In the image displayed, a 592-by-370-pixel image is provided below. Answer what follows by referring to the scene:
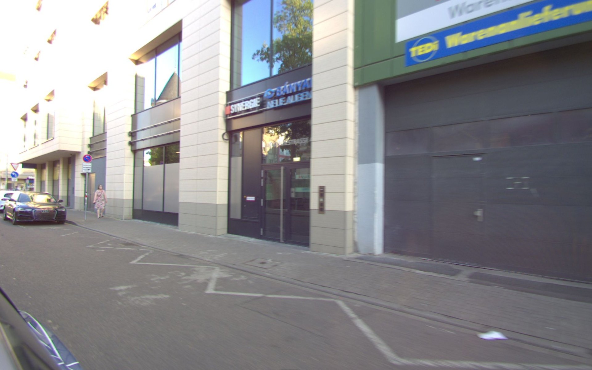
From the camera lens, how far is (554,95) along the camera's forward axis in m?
5.39

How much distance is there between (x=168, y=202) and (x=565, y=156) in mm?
13247

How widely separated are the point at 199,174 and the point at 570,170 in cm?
1015

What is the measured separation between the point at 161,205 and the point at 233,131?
594 centimetres

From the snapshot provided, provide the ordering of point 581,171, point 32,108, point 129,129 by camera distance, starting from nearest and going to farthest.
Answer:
point 581,171
point 129,129
point 32,108

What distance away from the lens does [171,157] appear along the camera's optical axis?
35.9 meters

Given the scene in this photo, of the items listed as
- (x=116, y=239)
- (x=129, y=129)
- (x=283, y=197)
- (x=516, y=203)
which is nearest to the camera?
(x=516, y=203)

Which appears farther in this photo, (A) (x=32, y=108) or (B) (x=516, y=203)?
(A) (x=32, y=108)

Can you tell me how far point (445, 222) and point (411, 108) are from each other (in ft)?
8.42

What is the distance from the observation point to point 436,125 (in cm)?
671

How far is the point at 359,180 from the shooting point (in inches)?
291

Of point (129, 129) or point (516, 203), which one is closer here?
point (516, 203)

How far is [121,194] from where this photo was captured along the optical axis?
16.1 metres

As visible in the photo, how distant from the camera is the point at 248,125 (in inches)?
394

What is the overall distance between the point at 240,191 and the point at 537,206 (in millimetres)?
8025

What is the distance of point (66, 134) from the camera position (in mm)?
20249

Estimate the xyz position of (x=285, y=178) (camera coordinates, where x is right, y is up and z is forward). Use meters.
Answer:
(-0.16, 0.15, 9.16)

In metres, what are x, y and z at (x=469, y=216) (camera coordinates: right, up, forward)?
(3.63, -0.64, 6.27)

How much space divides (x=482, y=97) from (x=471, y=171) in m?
1.43

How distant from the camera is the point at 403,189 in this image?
7102 mm

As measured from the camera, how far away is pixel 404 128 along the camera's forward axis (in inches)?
280

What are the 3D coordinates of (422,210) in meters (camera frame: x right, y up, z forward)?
(2.91, -0.58, 6.83)

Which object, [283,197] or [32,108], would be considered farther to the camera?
[32,108]
